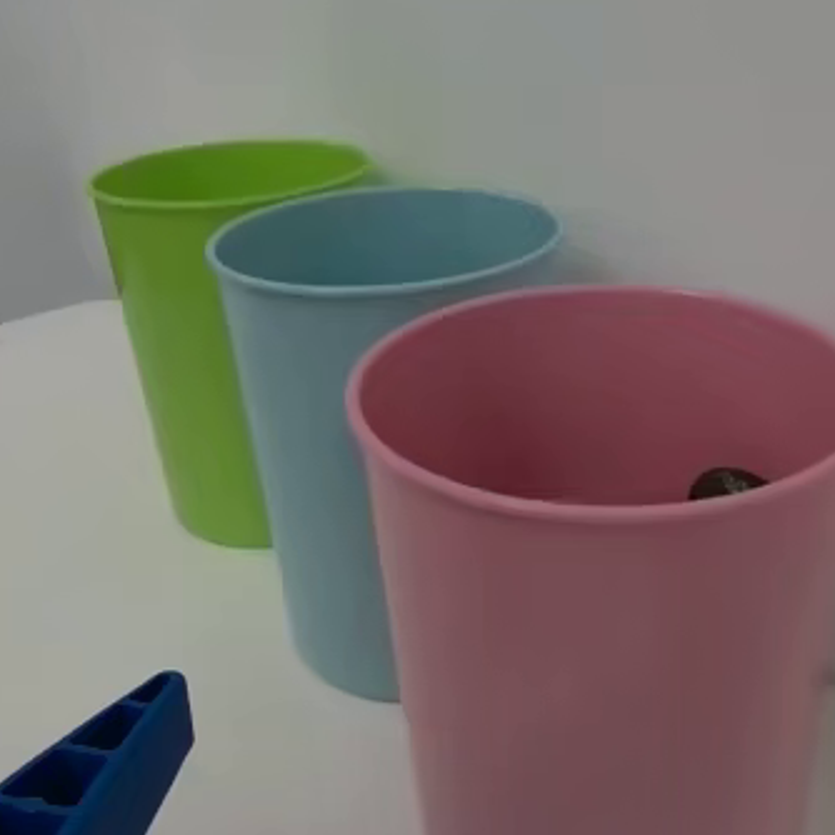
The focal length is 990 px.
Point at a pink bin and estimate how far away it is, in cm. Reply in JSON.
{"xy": [613, 731], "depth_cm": 27.8}
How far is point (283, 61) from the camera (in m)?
0.664
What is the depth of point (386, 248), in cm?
53.3
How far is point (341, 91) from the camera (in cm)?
62.8
